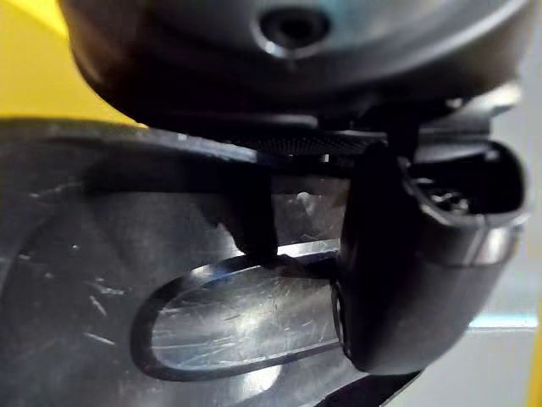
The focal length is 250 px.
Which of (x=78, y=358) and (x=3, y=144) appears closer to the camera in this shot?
(x=3, y=144)

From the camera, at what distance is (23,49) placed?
8.4cm

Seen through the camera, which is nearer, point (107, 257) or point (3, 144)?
point (3, 144)

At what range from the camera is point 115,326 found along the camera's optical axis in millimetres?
82

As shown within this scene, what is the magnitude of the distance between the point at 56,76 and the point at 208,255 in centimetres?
8.5

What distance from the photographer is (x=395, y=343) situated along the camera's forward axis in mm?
67

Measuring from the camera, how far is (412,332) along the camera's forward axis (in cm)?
6.1

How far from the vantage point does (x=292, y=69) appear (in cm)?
4.4

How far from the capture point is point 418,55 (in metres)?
0.040

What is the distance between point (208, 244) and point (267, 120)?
0.050m

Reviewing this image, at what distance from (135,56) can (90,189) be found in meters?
0.040

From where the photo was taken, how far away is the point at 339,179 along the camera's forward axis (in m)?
0.089

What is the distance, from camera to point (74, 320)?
7.5 centimetres

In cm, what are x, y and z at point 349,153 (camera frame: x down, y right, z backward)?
(-1.7, 1.8, -6.6)

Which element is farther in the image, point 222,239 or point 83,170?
point 222,239

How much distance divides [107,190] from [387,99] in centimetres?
7.4

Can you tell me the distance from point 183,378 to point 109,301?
0.150ft

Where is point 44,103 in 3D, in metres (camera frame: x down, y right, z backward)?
(-0.038, -0.081, -0.085)

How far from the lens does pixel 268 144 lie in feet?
0.216

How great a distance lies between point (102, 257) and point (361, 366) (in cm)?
8.6

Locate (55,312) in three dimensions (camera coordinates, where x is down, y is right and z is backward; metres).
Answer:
(0.027, -0.065, -0.072)
